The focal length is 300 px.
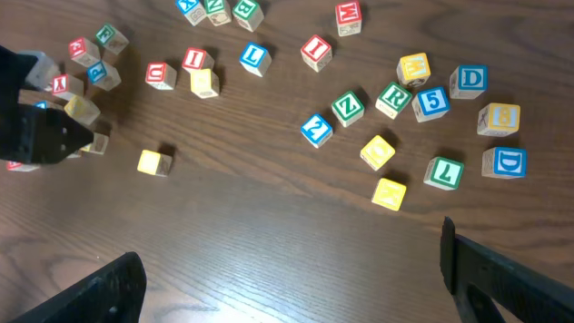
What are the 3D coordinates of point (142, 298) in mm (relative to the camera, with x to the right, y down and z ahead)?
(-46, 44, 93)

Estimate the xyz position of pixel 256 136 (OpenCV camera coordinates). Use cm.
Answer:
(-4.3, -3.5, 41.6)

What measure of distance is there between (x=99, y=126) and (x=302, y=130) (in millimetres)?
340

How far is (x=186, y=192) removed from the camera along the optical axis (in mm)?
424

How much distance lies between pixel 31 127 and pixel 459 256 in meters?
0.412

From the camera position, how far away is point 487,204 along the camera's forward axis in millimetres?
348

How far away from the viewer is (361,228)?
1.218ft

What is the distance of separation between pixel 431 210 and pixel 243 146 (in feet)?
0.844

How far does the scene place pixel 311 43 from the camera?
386mm

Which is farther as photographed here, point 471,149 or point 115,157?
point 115,157

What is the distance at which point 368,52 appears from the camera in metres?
0.401

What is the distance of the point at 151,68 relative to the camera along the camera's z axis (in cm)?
43.0

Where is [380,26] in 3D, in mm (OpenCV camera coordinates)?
(128, -185, 403)

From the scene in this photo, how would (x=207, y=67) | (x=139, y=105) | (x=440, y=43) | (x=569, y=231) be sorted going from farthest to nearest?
(x=139, y=105) > (x=207, y=67) > (x=440, y=43) > (x=569, y=231)

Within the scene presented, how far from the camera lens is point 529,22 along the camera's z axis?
368mm

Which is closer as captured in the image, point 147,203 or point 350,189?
point 350,189

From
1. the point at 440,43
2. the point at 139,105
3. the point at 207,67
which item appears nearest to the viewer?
the point at 440,43

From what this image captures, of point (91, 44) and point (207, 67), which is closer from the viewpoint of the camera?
point (207, 67)

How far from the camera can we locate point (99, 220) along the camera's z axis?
447 millimetres

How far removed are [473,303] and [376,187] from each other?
29.6 cm

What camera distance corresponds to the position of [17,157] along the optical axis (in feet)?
1.059

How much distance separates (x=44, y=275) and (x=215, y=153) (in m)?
0.337

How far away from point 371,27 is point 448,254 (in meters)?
0.385
